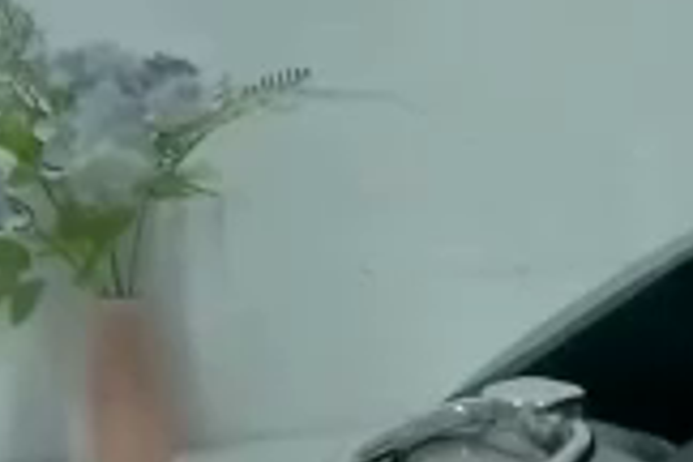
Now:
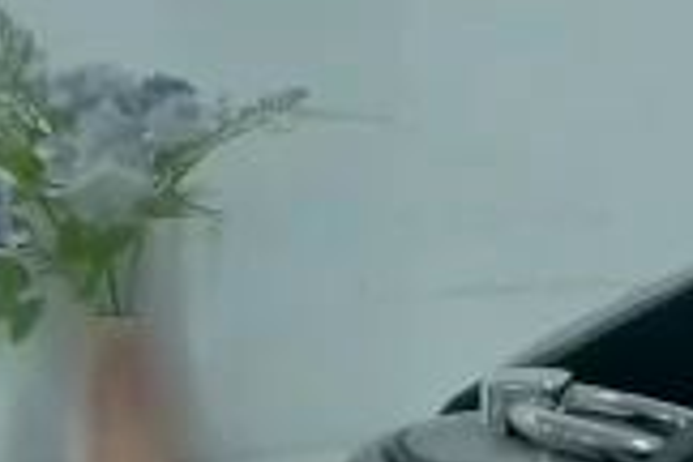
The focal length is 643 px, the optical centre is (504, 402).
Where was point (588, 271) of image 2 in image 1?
[593, 252]
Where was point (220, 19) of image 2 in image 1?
out of view
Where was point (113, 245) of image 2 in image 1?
[114, 227]
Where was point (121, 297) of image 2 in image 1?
[123, 278]
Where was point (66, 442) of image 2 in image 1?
[68, 425]
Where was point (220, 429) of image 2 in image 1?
[222, 411]
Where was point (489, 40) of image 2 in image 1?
[495, 18]
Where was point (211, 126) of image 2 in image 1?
[213, 106]
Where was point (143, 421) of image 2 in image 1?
[145, 403]
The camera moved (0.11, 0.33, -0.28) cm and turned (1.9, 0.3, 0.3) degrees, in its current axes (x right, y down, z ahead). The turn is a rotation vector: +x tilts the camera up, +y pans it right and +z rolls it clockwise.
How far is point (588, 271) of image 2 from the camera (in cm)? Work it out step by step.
Match in image 1: (593, 252)
Lens distortion: small
With the camera's turn undone = (593, 252) rotated by (-1.9, -0.3, -0.3) degrees = (588, 274)
Shift in y = 274 - 271 = 3 px, too small to triangulate
Depth by eye: about 64.7 cm
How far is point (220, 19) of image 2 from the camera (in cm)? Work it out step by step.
Match in image 1: out of view, so can't triangulate
Depth by eye: about 44.3 cm
